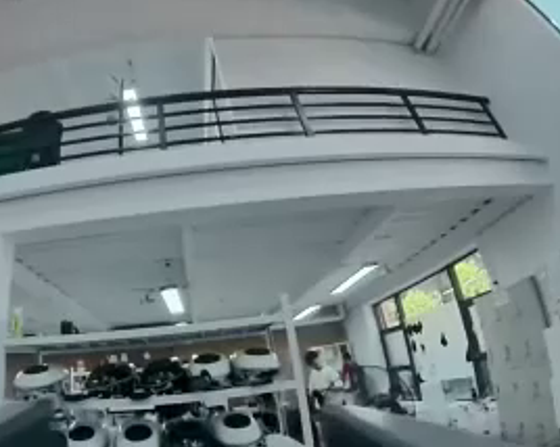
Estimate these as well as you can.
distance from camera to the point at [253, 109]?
I'd say 3.21 metres.

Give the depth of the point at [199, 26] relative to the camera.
3.82 metres.

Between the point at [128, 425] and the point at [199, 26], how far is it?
Estimated: 4.54 metres.

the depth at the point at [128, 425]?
About 1.72 metres from the camera.

